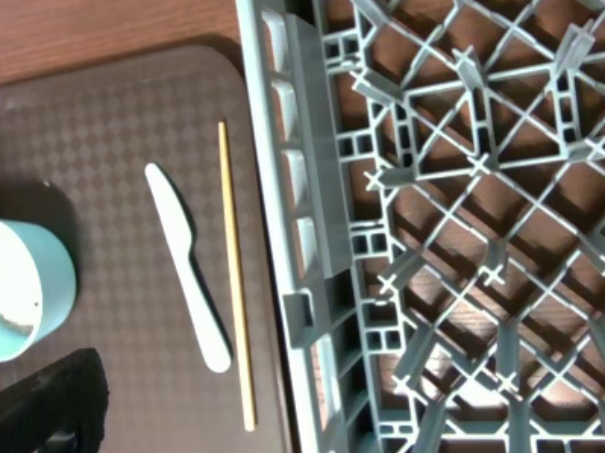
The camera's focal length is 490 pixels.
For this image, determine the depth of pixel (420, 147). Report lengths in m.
0.314
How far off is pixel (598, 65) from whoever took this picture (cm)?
26.6
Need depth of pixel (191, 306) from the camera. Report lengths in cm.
40.3
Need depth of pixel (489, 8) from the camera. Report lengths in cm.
29.1
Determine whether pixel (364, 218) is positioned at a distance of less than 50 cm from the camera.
Yep.
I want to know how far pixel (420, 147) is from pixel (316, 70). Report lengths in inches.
3.3
